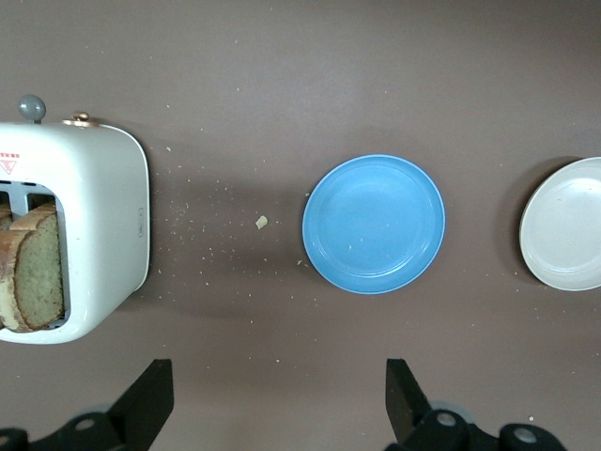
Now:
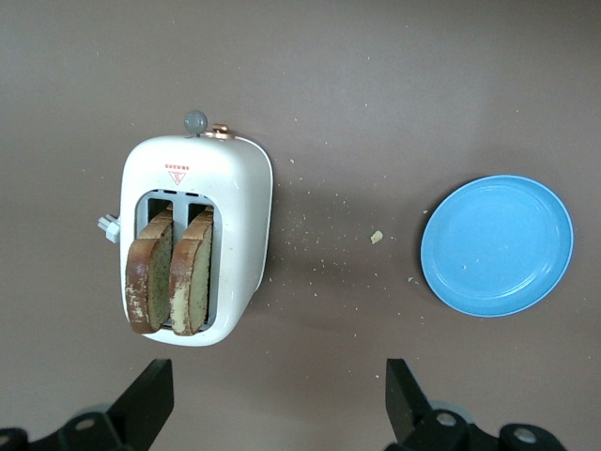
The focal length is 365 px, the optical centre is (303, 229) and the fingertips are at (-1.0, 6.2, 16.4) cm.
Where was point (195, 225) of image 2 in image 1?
[31, 215]
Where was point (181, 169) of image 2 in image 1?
[11, 157]
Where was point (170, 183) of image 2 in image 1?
[1, 173]
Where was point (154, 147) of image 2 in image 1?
out of view
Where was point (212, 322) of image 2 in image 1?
[68, 317]
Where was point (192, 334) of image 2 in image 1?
[34, 329]
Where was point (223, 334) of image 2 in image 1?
[84, 329]
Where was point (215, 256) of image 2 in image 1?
[63, 247]
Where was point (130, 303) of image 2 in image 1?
out of view
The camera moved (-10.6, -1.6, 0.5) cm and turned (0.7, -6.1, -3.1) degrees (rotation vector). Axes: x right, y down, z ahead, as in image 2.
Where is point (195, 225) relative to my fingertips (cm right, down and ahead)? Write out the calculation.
Same point in image 1: (31, 215)
Lens distortion: small
Without the rotation = (31, 215) rotated by (-0.7, 6.1, 3.1) degrees = (88, 208)
Disparity in x = 88 - 195 = -107 px
Pixels from centre = 88 - 303 = -215 px
Depth = (focal length * move right - pixels from centre * move ahead) / disparity = (365 * (-10.6) - (-215) * 0.5) / (-107) = (-3869 - (-107.5)) / (-107) = -3761.5 / (-107) = 35.2 cm
Right of the camera = (x - centre x) * depth / focal length = (195 - 303) * 35.2 / 365 = -10.4 cm
Down from the camera = (y - centre y) * depth / focal length = (225 - 229) * 35.2 / 365 = -0.4 cm
Offset = (right, down, depth) - fingertips = (-10.4, -0.4, 35.2) - (-1.0, 6.2, 16.4) = (-9.4, -6.6, 18.8) cm
Would the fingertips close on that exact spot? no
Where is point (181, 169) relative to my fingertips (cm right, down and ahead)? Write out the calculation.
Same point in image 1: (11, 157)
Lens distortion: small
Without the rotation = (11, 157) rotated by (-0.7, 6.1, 3.1) degrees = (74, 153)
Disparity in x = 74 - 181 = -107 px
Pixels from centre = 74 - 303 = -229 px
Depth = (focal length * move right - pixels from centre * move ahead) / disparity = (365 * (-10.6) - (-229) * 0.5) / (-107) = (-3869 - (-114.5)) / (-107) = -3754.5 / (-107) = 35.1 cm
Right of the camera = (x - centre x) * depth / focal length = (181 - 303) * 35.1 / 365 = -11.7 cm
Down from the camera = (y - centre y) * depth / focal length = (169 - 229) * 35.1 / 365 = -5.8 cm
Offset = (right, down, depth) - fingertips = (-11.7, -5.8, 35.1) - (-1.0, 6.2, 16.4) = (-10.7, -12.0, 18.7) cm
Would the fingertips close on that exact spot? no
